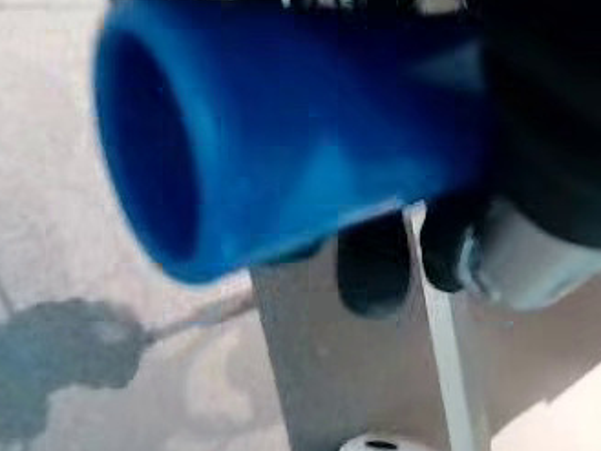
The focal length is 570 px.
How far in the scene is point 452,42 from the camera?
0.303ft

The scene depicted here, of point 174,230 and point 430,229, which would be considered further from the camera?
point 430,229

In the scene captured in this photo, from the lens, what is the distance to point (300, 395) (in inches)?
26.77

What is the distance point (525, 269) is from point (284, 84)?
48mm

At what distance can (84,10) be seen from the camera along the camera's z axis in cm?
58.4

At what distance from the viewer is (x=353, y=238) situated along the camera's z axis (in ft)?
0.412

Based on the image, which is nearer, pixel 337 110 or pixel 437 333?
pixel 337 110

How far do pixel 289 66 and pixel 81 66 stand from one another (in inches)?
21.57

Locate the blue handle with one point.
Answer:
[285, 128]

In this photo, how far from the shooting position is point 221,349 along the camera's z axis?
2.056 feet

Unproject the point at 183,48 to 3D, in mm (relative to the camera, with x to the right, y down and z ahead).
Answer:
(-13, -20, 73)

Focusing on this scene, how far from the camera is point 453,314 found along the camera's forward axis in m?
0.511

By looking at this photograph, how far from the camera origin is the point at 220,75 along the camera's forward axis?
73 mm

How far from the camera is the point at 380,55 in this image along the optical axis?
8.5cm

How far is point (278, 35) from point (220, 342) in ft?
1.883

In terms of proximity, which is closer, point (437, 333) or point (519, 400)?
point (437, 333)

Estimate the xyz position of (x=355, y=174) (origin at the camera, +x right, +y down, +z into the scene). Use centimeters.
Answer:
(0.8, -0.7, 8.2)

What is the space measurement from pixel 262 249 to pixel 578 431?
1.125m
